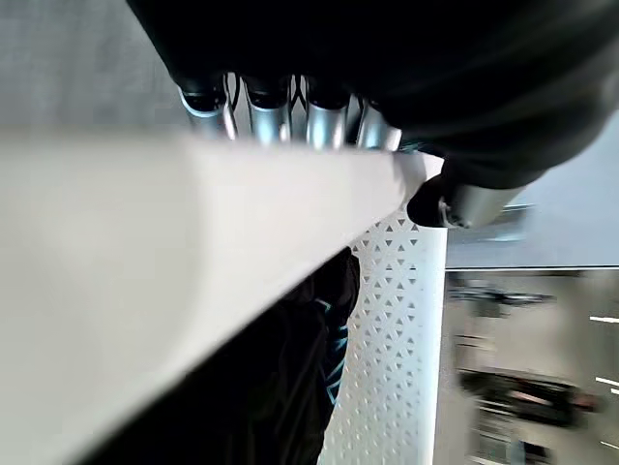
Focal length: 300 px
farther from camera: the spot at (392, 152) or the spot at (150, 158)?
spot at (392, 152)
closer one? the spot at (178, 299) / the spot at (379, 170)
spot at (178, 299)
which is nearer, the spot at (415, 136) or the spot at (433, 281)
spot at (415, 136)
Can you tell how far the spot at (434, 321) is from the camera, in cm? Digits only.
22.6
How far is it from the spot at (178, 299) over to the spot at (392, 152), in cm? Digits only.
8.6
